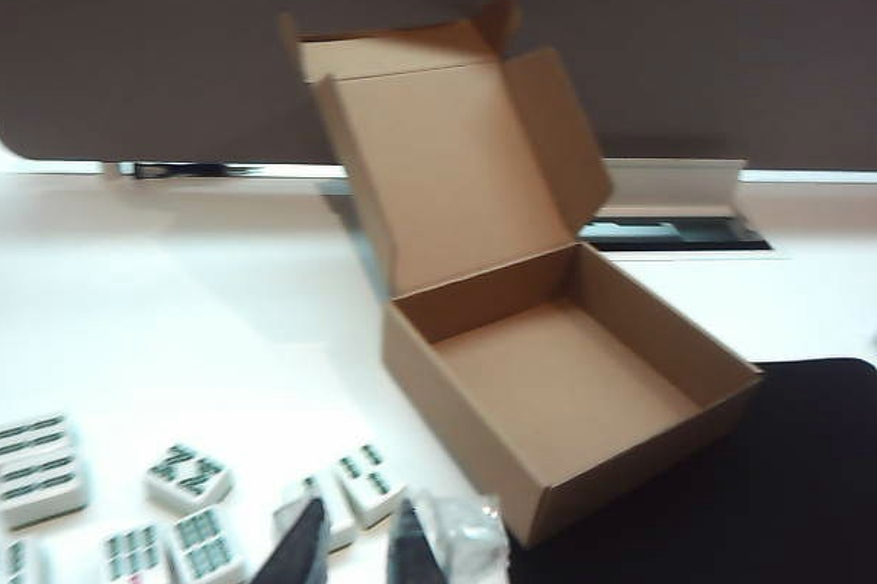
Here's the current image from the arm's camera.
Distance from the claw tips to the brown paper box at (562,382) is estimated at 44.5 cm.
